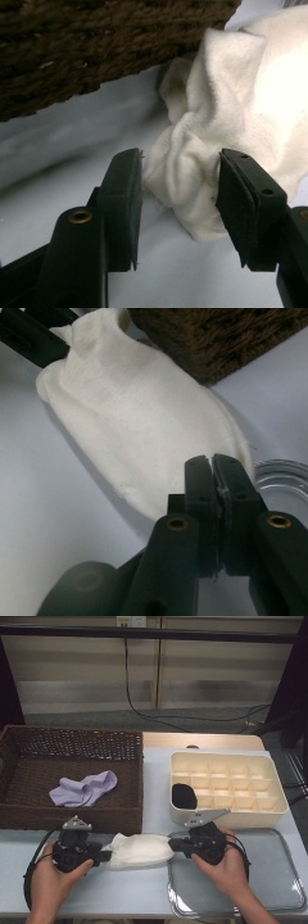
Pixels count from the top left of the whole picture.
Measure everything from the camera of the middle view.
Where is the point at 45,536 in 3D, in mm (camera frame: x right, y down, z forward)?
(-58, 40, 158)

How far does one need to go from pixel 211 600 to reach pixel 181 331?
0.141 meters

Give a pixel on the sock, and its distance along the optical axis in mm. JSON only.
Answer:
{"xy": [139, 417], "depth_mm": 154}

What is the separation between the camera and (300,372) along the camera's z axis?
167 millimetres

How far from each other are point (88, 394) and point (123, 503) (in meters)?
0.071

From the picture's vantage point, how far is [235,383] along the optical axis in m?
0.176

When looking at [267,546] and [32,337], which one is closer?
[267,546]

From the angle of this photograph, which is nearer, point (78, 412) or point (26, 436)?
point (78, 412)

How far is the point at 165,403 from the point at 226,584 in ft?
0.308

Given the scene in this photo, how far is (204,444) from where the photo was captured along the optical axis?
0.116 m

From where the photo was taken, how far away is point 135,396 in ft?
0.539

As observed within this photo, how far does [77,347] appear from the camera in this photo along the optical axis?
0.179 m

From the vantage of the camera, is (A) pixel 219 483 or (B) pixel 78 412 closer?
(A) pixel 219 483

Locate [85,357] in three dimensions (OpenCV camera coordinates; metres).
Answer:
(-0.042, -0.065, 0.178)

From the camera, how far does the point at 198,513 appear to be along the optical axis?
2.92 inches

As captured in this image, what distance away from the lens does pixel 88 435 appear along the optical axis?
0.537ft

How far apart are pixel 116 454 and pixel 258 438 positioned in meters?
0.079

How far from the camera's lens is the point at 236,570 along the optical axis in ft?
0.241
